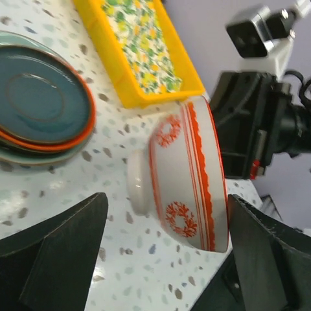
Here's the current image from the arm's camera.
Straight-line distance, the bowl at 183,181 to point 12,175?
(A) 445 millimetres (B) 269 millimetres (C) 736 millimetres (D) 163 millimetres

B

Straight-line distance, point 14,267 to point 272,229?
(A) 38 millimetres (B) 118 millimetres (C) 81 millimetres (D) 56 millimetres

C

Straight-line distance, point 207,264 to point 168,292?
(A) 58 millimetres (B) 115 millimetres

B

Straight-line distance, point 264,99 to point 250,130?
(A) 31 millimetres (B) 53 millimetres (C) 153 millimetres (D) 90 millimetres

A

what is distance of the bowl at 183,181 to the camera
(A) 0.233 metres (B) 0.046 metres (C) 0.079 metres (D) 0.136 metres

D

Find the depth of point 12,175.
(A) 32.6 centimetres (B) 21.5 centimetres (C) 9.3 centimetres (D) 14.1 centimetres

A

